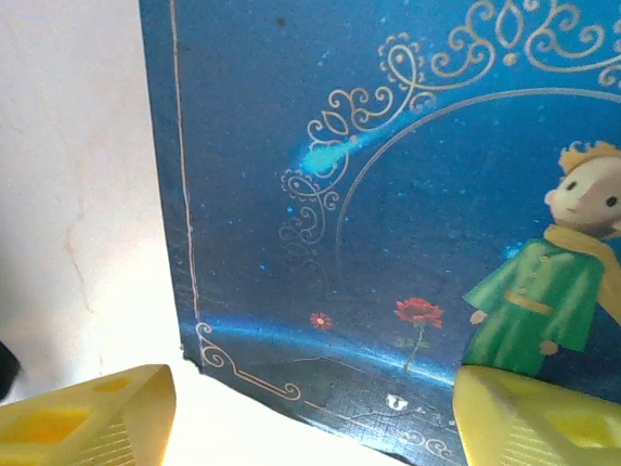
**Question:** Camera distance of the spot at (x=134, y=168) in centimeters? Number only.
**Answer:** 11.3

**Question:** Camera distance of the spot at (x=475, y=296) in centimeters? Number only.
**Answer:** 8.5

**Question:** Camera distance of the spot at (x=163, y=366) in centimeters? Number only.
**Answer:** 8.7

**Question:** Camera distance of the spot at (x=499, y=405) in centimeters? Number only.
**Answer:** 7.5

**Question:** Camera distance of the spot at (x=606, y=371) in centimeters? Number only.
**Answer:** 8.1

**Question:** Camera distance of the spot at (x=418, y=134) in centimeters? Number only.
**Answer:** 7.5

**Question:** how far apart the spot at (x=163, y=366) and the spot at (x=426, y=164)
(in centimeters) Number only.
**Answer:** 6.5

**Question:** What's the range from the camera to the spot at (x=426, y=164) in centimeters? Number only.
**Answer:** 7.7

